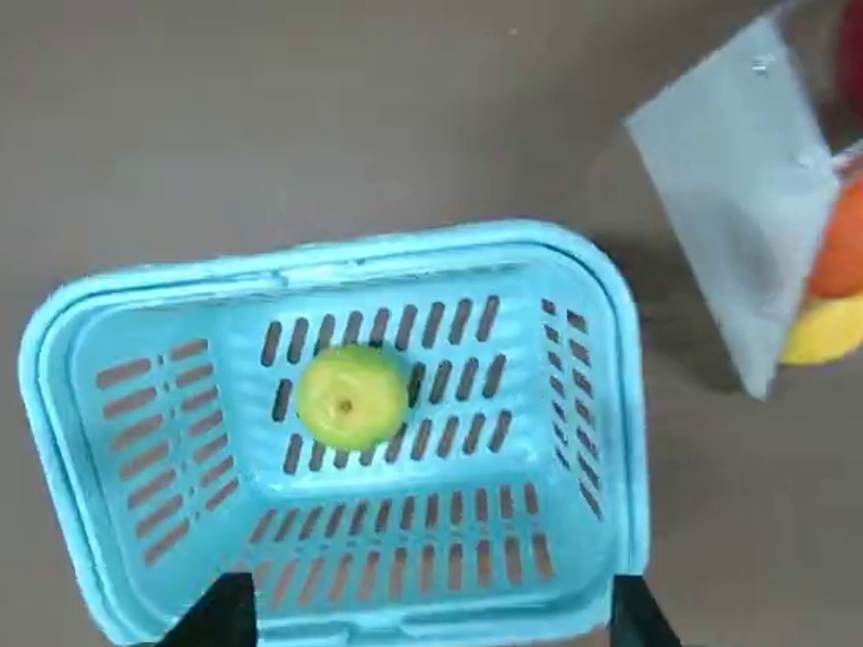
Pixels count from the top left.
> Would you advise leaving a smaller empty area for the light blue basket at pixel column 340, row 262 than for the green apple on a desk?
no
> If one were laid flat on top of the other, which could end up completely hidden from above, the light blue basket at pixel column 340, row 262 or the green apple?
the green apple
